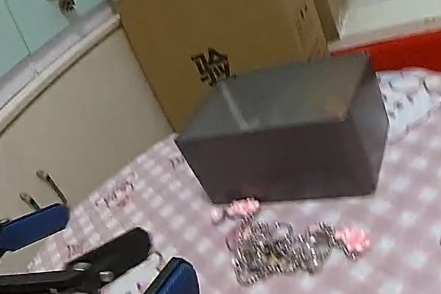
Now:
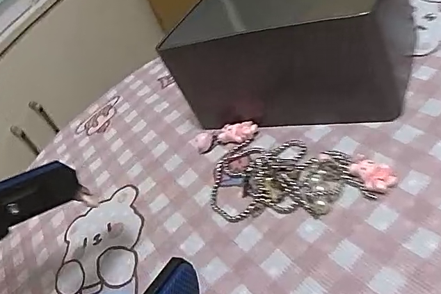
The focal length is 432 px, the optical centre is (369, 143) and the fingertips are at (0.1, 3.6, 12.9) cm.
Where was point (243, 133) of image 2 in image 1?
[248, 208]
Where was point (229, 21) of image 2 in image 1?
[234, 118]
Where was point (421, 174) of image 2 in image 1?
[390, 237]
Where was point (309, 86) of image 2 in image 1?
[301, 171]
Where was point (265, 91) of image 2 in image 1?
[266, 176]
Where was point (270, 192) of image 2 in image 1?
[274, 256]
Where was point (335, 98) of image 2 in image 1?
[322, 180]
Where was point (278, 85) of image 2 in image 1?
[276, 171]
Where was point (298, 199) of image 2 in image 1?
[296, 261]
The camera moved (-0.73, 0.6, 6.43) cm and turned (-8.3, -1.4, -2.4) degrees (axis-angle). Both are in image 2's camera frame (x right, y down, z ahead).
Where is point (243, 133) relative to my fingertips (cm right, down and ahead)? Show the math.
Same point in image 1: (248, 208)
Lens distortion: too large to triangulate
Depth by eye ≈ 25.7 cm
Right of the camera ≈ -7.7 cm
Down from the camera ≈ -0.6 cm
Offset = (right, down, depth) - fingertips = (-7.7, -0.6, 25.7) - (0.1, 3.6, 12.9) = (-7.8, -4.2, 12.8) cm
Between the fingers? no
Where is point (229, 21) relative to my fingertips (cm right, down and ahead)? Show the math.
Same point in image 1: (234, 118)
Lens distortion: too large to triangulate
Depth by eye ≈ 30.1 cm
Right of the camera ≈ -10.4 cm
Down from the camera ≈ -9.1 cm
Offset = (right, down, depth) - fingertips = (-10.4, -9.1, 30.1) - (0.1, 3.6, 12.9) = (-10.5, -12.7, 17.2) cm
Between the fingers? no
